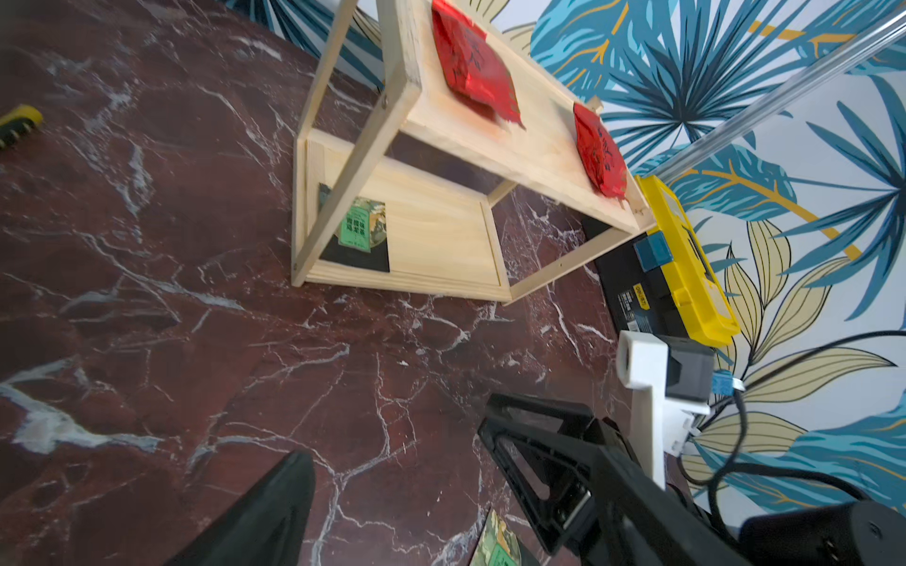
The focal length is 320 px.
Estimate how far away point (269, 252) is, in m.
0.311
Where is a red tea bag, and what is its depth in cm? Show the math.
Location: (599, 152)
Edges: (576, 102), (619, 197)
Apparent span = sqrt((619 - 576)^2 + (197 - 102)^2) = 104 px
Physical span ≈ 10.1 cm
Depth = focal length * physical span / apparent span = 320 * 10.1 / 104 = 31.1 cm
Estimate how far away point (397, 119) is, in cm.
16.7
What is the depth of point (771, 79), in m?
0.637
